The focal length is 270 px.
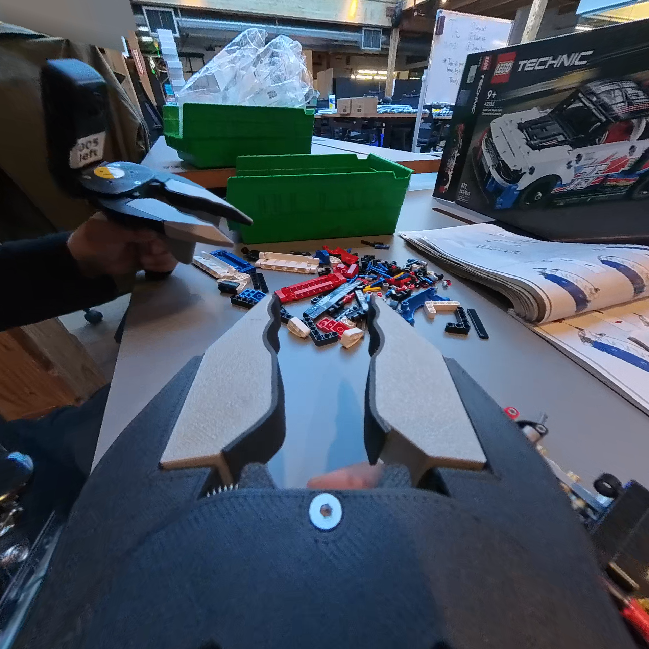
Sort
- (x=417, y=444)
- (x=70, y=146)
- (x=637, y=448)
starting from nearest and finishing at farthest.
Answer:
(x=417, y=444)
(x=637, y=448)
(x=70, y=146)

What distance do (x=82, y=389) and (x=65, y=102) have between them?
2.821ft

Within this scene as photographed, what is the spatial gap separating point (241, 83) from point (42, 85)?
1.410 feet

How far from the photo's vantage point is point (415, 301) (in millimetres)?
306

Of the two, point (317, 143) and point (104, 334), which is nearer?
point (317, 143)

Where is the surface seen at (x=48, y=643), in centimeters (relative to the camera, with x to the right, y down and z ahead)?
(-3.9, 4.5, 3.9)

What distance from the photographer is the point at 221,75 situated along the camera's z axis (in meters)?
0.514

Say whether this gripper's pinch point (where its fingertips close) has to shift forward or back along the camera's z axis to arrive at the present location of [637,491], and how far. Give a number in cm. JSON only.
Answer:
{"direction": "back", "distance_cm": 3.7}

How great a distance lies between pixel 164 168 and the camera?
0.559 metres

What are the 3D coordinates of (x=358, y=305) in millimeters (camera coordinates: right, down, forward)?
(39, -22, 314)

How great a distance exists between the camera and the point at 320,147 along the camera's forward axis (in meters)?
0.965

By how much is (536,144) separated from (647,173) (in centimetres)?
16.7

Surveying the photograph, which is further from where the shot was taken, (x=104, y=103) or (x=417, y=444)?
(x=104, y=103)

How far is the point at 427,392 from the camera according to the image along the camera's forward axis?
3.13 inches

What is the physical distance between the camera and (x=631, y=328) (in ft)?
0.900

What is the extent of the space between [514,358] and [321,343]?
7.01 inches

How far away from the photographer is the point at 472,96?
54.6 cm

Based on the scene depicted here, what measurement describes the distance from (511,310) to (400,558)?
328 millimetres

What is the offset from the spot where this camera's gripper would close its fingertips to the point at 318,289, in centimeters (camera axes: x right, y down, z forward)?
(-0.6, -2.8, 17.7)

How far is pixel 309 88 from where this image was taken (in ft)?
1.983

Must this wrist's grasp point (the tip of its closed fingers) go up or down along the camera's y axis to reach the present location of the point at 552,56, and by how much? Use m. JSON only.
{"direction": "up", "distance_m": 0.393}

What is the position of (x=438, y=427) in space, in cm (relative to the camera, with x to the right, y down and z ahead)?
(2.9, 2.6, 6.9)

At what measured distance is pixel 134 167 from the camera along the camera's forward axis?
29.7 centimetres

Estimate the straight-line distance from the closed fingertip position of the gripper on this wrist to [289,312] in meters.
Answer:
0.158

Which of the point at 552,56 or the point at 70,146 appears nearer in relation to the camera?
the point at 70,146

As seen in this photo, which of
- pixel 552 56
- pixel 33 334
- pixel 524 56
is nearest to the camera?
pixel 552 56

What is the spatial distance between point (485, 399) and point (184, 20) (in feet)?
24.876
